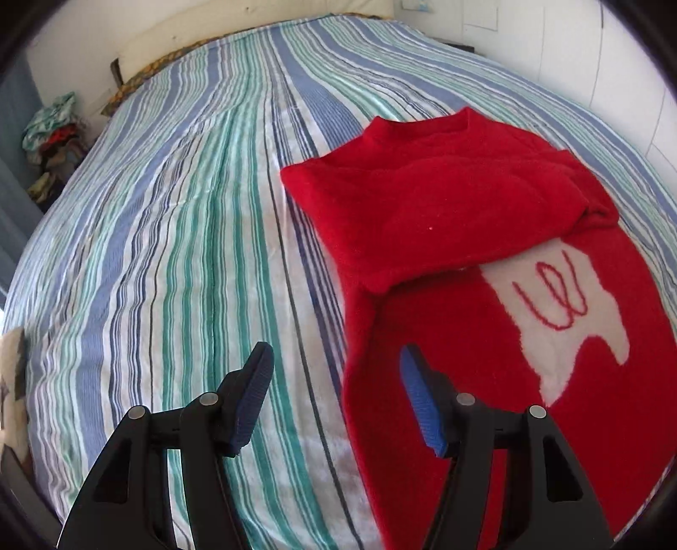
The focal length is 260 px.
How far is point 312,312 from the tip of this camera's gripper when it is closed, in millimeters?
41

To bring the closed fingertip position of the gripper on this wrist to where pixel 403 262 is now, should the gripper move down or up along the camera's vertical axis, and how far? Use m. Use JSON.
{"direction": "up", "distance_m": 0.047}

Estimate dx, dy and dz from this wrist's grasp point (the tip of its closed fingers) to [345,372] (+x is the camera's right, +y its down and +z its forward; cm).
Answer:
(0.5, 1.6, 0.7)

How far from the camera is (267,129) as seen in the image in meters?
0.32

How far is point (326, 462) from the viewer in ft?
0.37

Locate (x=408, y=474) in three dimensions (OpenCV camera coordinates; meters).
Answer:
(0.037, 0.099, 0.103)

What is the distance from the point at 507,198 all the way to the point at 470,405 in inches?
7.36

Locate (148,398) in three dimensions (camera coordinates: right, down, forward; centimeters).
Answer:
(-13.7, 8.7, 14.0)

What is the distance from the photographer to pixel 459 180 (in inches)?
7.80

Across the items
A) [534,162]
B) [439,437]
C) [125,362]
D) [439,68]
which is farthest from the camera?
[439,68]

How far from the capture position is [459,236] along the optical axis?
16.8cm

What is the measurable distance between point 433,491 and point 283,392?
102 mm

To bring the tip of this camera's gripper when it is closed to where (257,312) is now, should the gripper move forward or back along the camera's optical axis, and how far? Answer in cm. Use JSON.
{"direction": "forward", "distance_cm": 4.0}

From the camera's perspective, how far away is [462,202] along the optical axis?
183 millimetres

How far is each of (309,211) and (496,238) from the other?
14.6 centimetres

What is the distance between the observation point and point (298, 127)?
308mm

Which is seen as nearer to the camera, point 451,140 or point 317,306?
point 317,306

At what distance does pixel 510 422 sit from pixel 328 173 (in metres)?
0.22

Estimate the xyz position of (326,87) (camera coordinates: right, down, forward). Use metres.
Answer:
(-0.019, -0.389, 0.421)

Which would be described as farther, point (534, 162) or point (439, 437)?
point (534, 162)

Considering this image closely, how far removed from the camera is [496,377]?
4.79 inches

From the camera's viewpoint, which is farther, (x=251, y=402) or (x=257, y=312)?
(x=257, y=312)

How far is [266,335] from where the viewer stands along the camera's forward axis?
16.0cm

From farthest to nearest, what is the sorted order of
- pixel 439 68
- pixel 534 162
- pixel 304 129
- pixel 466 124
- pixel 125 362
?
1. pixel 439 68
2. pixel 304 129
3. pixel 466 124
4. pixel 534 162
5. pixel 125 362

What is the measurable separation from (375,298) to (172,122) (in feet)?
2.54

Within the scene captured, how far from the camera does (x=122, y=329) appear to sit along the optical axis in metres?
0.17

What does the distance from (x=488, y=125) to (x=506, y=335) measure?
27.6 centimetres
